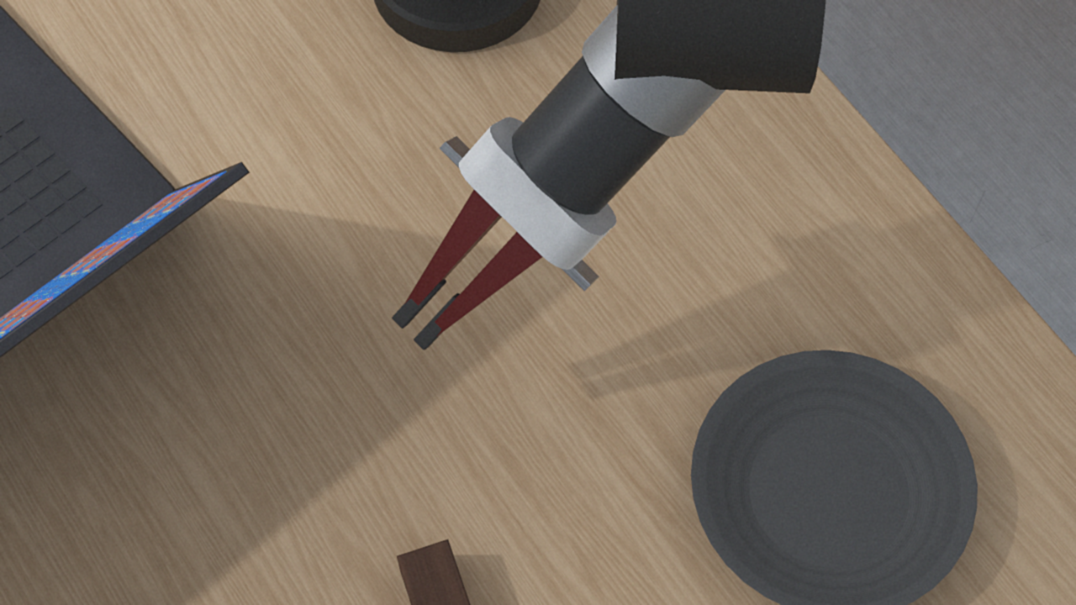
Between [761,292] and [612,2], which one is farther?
[612,2]

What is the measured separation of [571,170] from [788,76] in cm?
13.3

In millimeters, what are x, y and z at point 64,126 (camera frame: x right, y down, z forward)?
(-341, -127, 1251)

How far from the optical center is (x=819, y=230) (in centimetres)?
122.5

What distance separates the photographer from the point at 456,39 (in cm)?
127.5

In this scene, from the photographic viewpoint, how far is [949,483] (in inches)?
44.22

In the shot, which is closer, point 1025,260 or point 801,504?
point 801,504

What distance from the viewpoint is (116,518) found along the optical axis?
1.131 meters

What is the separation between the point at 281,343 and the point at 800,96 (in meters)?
0.419

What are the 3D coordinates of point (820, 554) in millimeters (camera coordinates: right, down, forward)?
(181, 161, 1115)

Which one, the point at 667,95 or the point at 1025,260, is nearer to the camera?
the point at 667,95

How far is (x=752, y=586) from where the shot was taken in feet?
3.559

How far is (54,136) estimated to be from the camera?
124.7 cm

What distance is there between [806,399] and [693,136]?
0.222 metres

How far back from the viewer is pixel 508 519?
113.0 cm

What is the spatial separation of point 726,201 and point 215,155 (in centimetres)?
36.8

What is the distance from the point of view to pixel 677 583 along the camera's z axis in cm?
111.1
